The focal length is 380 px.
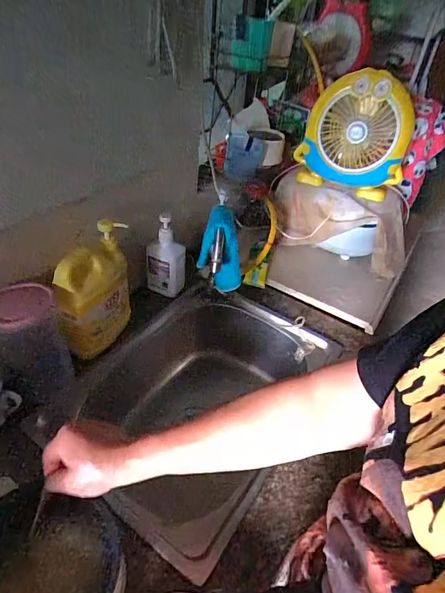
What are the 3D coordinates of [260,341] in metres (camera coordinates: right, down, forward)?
(0.094, 0.110, 0.922)

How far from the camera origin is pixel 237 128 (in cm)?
107.9

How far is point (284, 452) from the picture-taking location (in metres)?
0.388

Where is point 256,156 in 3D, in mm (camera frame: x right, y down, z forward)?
(92, -378, 1017)

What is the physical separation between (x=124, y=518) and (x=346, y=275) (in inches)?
32.37

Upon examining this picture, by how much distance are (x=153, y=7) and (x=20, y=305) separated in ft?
1.516

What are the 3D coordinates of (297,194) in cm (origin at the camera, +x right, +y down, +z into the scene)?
(20.2, -27.3, 101.6)

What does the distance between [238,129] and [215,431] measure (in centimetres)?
93.3

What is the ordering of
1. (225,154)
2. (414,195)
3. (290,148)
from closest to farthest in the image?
(225,154) < (290,148) < (414,195)

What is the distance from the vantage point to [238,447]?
0.390 m

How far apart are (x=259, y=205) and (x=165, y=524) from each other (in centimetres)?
84.5

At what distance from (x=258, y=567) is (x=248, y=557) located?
18mm

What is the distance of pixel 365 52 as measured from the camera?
137.1 centimetres

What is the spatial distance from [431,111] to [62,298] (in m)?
1.121

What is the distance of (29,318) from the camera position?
0.610 m

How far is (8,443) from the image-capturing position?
1.923 feet

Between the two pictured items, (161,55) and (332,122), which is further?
(332,122)

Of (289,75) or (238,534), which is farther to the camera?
(289,75)

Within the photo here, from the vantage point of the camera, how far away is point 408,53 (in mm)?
1504

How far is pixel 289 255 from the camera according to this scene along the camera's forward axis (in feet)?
3.469

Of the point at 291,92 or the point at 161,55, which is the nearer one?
the point at 161,55

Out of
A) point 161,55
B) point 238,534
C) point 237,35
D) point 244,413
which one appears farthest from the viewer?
point 237,35

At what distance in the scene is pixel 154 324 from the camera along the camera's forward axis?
2.950 feet
